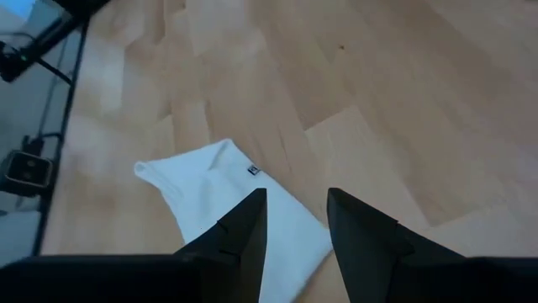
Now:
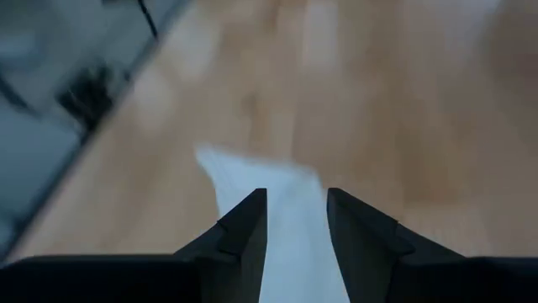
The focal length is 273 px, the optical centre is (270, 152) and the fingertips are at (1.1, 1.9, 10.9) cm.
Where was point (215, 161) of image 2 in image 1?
[152, 170]
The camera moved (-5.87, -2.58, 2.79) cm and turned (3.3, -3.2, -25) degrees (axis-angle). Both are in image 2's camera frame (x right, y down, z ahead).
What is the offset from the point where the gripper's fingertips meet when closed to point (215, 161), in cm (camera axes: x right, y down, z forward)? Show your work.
In image 1: (152, 170)
Lens distortion: small
Corrected for the turn = (152, 170) rotated by (-3.3, 3.2, 25) degrees = (169, 137)
Shift in x = 169 − 215 = -46 px
Pixels from centre = 169 − 270 = -101 px
Depth = (focal length × move right − pixels from centre × move ahead) / shift = (273 × (-5.87) − (-101) × 2.79) / (-46) = (-1602.51 − (-281.79)) / (-46) = -1320.72 / (-46) = 28.7 cm
Right of the camera = (x − centre x) × depth / focal length = (215 − 270) × 28.7 / 273 = -5.8 cm
Down from the camera = (y − centre y) × depth / focal length = (161 − 152) × 28.7 / 273 = 0.9 cm
From the fingertips = (right, down, depth) − fingertips = (-5.8, 0.9, 28.7) − (1.1, 1.9, 10.9) = (-6.9, -1.0, 17.8) cm
If I closed now, would that point be between the fingertips? no
